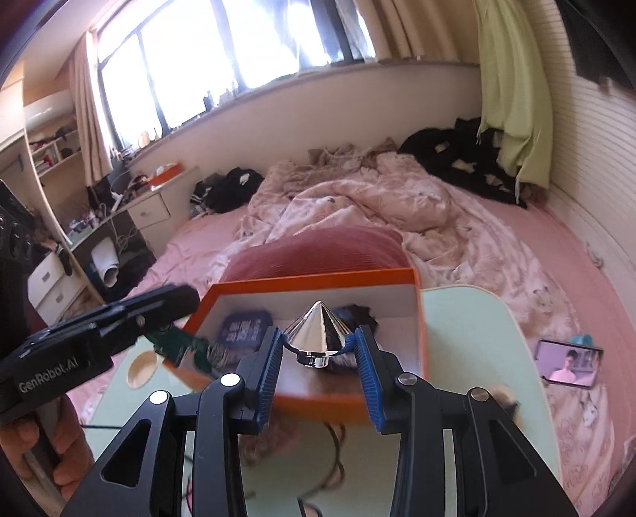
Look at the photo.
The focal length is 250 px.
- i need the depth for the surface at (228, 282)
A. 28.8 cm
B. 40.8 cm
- A.
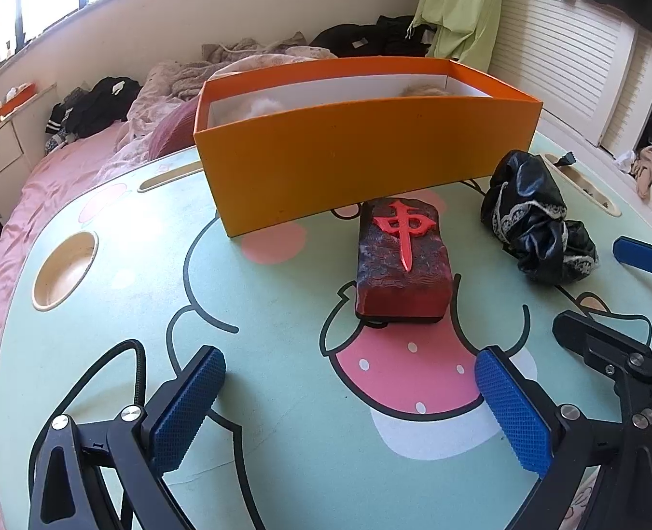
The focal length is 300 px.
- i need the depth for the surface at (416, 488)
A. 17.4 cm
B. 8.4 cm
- B.
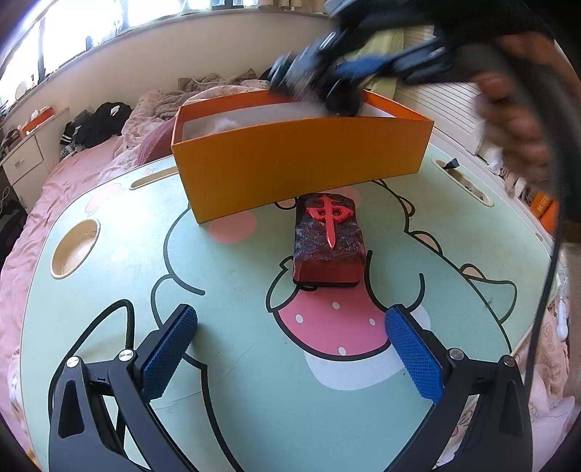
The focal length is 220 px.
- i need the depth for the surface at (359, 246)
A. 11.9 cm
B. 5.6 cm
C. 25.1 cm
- A.
